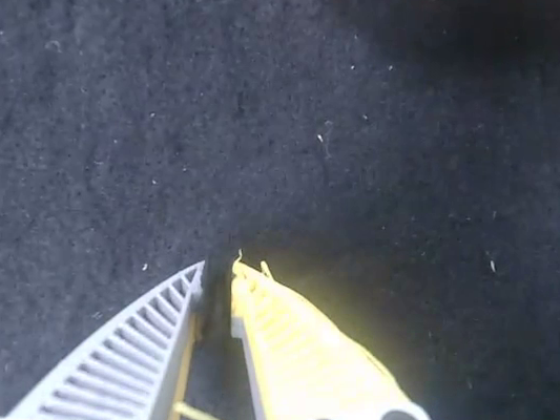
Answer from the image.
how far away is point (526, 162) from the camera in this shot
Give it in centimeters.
Its depth is about 14.0 centimeters.

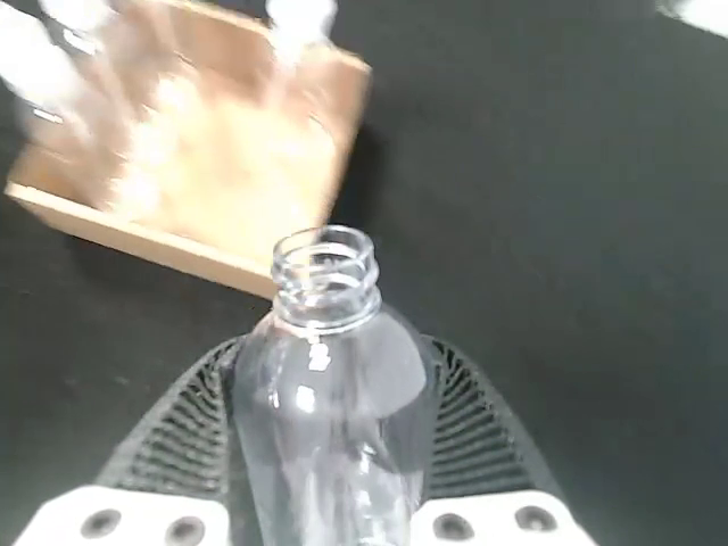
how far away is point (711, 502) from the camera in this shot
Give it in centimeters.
Its depth is about 30.1 centimeters.

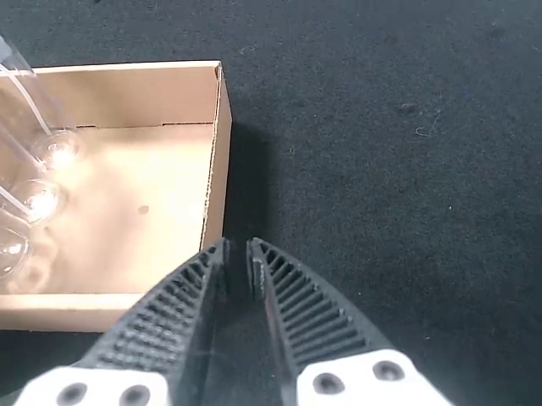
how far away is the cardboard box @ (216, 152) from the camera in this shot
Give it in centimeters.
Its depth is about 19.6 centimeters.

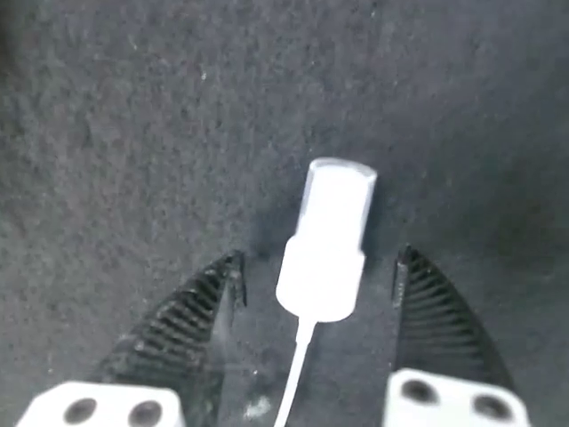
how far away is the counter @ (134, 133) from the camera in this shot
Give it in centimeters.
Its depth is about 11.2 centimeters.

